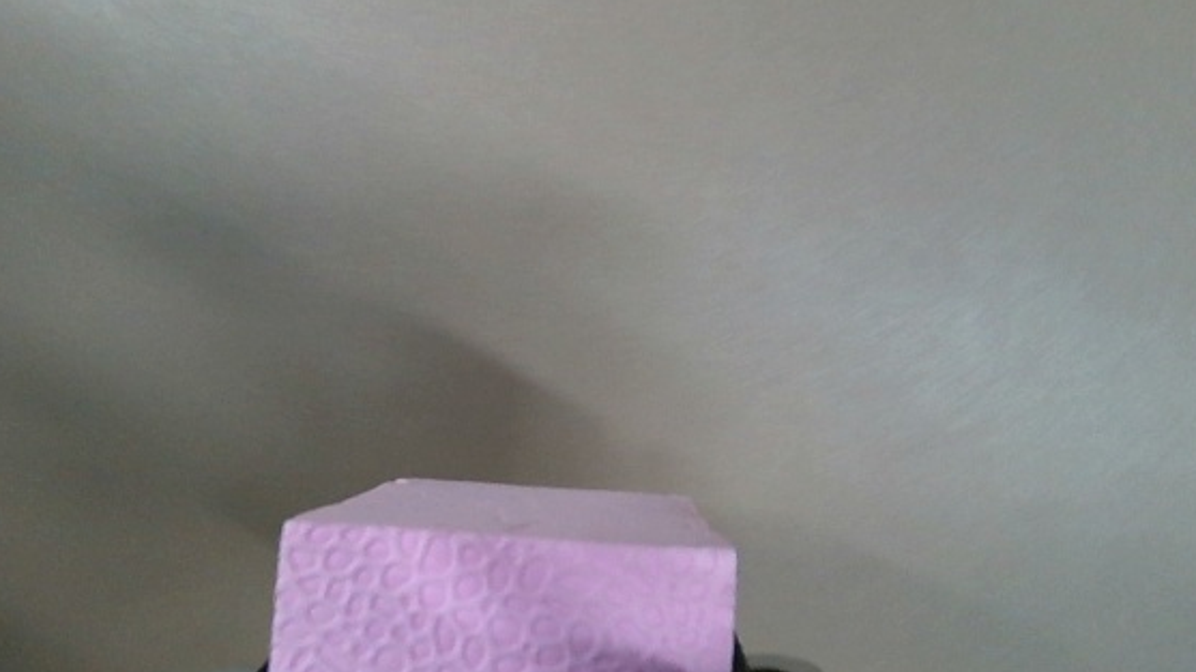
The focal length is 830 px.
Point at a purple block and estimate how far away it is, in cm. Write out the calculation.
Pixel: (494, 649)
Endpoints: (273, 648), (731, 648)
Apparent span = 731 - 273 = 458 px
Real span ≈ 5.9 cm
Depth = focal length * real span / apparent span = 830 * 5.9 / 458 = 10.7 cm
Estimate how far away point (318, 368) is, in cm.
24.5
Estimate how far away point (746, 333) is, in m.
0.235
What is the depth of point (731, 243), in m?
0.234
